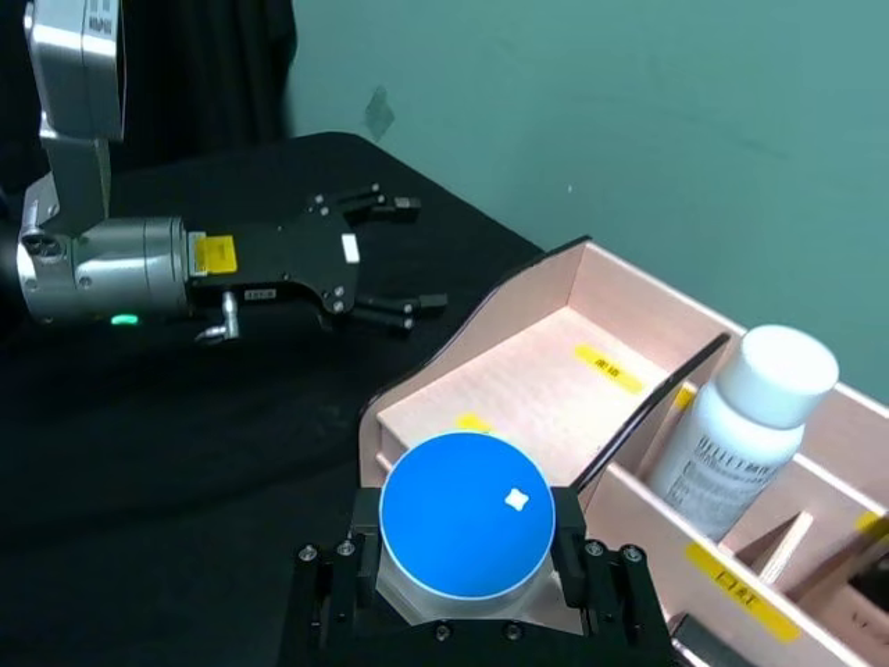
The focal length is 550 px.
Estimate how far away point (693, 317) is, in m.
0.324
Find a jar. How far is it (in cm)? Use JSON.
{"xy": [468, 519], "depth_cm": 14.7}
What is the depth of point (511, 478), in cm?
15.3
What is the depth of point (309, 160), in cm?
73.6
